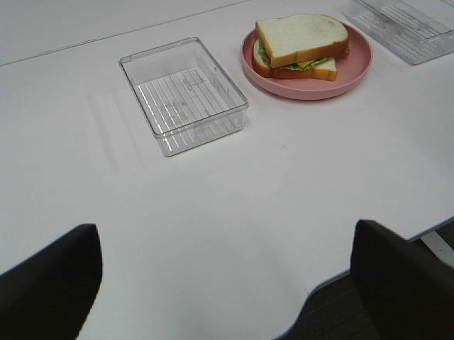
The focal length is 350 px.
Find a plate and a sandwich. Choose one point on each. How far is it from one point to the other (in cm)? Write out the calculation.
Plate: at (353, 66), depth ≈ 57.1 cm
Sandwich: at (296, 46), depth ≈ 53.5 cm
Difference in the image plane ≈ 10.2 cm
Depth difference = 57.1 - 53.5 = 3.6 cm
Total distance = √(difference in the image plane² + depth difference²) = √(10.2² + 3.6²) = 10.8 cm
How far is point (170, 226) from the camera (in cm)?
40.4
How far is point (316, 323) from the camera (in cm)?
100.1
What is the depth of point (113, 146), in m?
0.490
